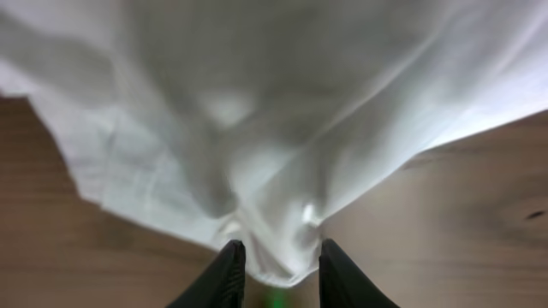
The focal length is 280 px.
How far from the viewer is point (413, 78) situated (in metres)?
0.092

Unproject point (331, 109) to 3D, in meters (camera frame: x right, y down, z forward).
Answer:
(0.020, -0.017, 0.102)

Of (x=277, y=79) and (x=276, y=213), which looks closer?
(x=277, y=79)

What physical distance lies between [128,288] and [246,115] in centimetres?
18.9

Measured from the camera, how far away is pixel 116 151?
0.126 meters

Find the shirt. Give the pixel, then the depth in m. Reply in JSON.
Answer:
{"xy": [257, 127], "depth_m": 0.110}

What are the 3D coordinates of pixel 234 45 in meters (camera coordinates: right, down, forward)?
(-0.014, -0.036, 0.092)

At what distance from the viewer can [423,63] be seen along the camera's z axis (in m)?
0.088

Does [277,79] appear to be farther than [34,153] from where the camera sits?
No

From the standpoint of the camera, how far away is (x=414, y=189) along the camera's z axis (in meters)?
0.121

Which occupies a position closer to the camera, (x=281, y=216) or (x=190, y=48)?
(x=190, y=48)

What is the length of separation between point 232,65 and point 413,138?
72 mm

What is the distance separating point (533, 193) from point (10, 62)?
214 mm

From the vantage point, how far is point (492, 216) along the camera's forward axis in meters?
0.124

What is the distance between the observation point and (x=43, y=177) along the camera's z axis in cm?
14.4

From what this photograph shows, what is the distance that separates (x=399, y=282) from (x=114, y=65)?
184 millimetres

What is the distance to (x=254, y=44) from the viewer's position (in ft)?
0.299

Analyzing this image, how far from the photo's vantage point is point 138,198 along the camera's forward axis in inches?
5.66
